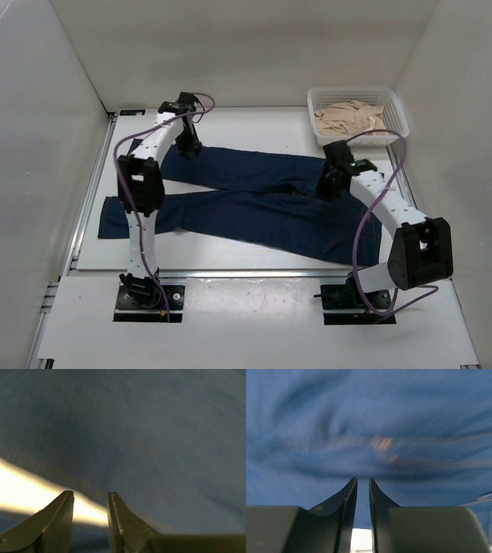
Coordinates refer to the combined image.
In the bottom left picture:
sideways move needed to align with the denim at <153, 430>? 5.1 cm right
Robot, how far forward along the approach axis is the denim at <153, 430> from your fingertips? 7.3 cm
